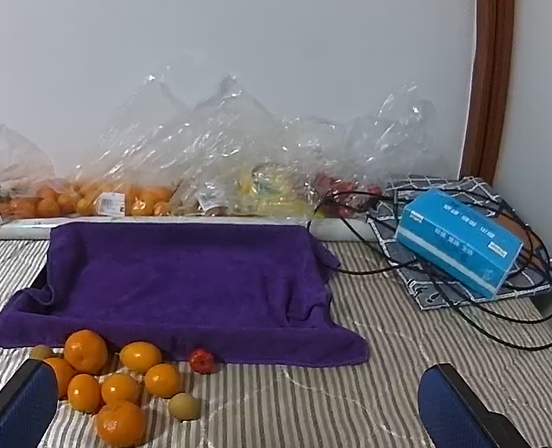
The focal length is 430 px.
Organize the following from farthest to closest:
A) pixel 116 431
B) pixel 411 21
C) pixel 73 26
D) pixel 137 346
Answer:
1. pixel 411 21
2. pixel 73 26
3. pixel 137 346
4. pixel 116 431

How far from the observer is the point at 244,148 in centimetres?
62.3

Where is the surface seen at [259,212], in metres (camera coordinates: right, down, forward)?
(-0.023, -0.016, 0.592)

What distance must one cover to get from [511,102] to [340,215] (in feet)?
1.28

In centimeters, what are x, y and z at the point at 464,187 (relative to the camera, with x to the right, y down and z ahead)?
(34.0, -6.8, 71.4)

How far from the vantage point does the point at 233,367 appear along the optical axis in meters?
0.40

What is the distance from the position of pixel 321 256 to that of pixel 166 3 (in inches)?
17.95

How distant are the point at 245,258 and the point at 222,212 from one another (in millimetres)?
93

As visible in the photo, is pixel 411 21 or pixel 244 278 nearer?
pixel 244 278

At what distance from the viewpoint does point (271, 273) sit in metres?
0.53

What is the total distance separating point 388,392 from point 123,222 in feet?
1.34

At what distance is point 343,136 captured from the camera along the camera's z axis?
626mm

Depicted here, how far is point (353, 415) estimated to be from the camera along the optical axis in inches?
13.92

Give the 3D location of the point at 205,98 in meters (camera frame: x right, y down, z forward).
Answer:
(-0.112, -0.206, 0.670)

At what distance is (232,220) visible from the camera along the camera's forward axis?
59.4 cm

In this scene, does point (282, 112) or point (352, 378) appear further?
point (282, 112)

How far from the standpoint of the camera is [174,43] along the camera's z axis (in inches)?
24.67

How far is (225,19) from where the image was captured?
2.031 feet

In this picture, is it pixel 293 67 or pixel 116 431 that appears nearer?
pixel 116 431

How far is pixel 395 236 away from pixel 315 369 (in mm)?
232

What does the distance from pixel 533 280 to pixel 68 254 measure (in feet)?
2.09

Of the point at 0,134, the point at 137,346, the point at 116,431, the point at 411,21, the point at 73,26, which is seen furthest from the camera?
the point at 411,21

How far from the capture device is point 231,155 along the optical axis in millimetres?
632
